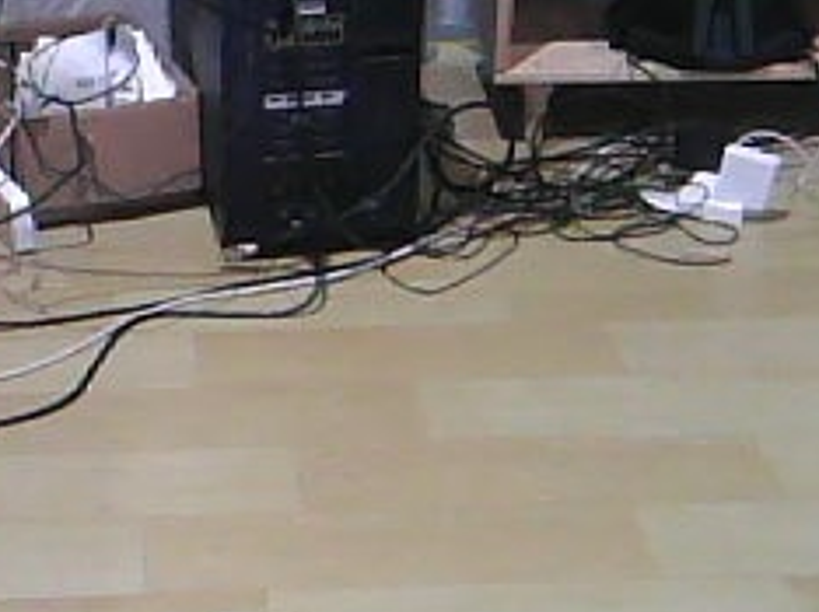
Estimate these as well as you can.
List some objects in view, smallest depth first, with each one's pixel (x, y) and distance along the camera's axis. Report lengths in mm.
- cardboard box: [78, 162]; 2252 mm
- small white object: [698, 197]; 2282 mm
- small white object: [747, 176]; 2283 mm

